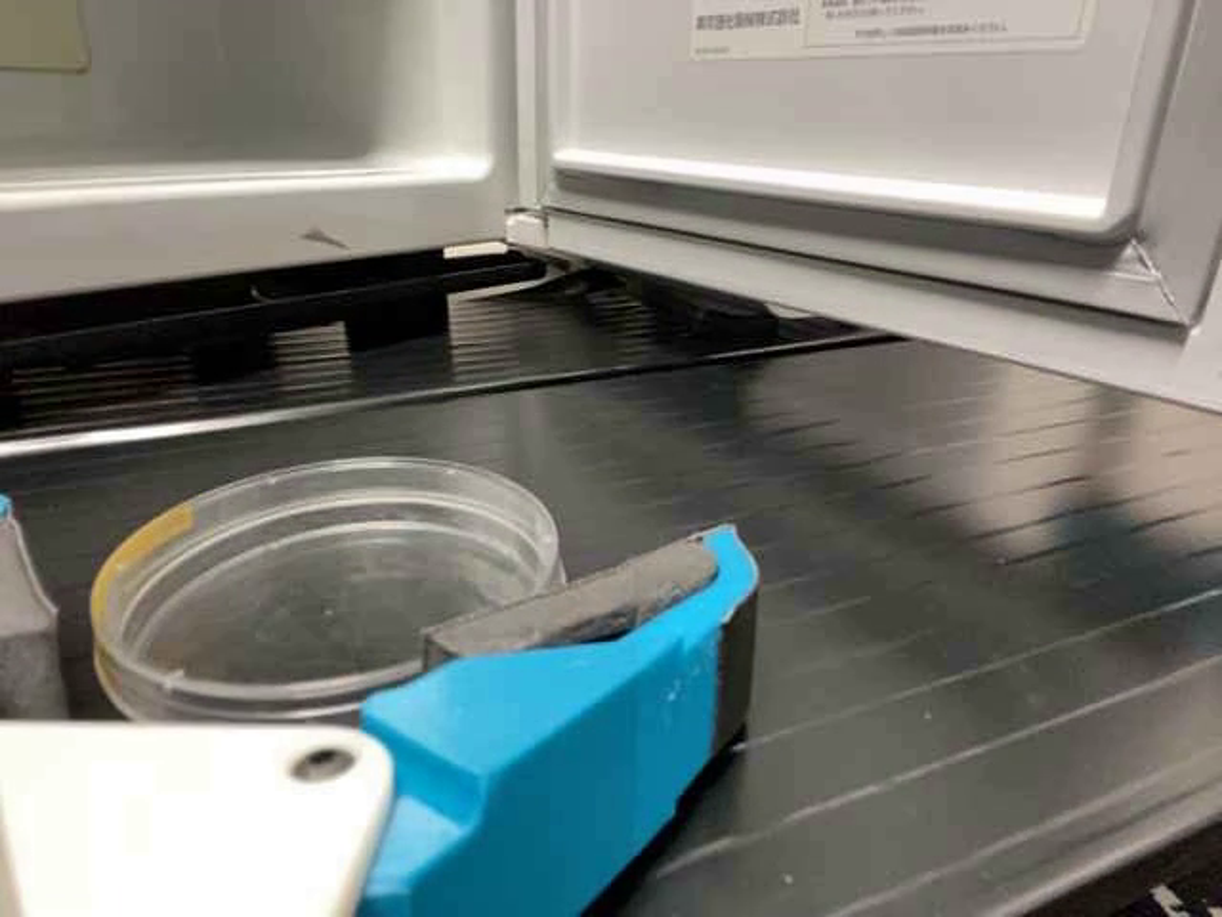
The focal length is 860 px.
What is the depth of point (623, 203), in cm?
37.3
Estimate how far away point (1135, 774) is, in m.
0.150
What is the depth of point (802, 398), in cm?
33.3
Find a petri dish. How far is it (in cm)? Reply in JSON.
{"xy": [273, 600], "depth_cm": 19.7}
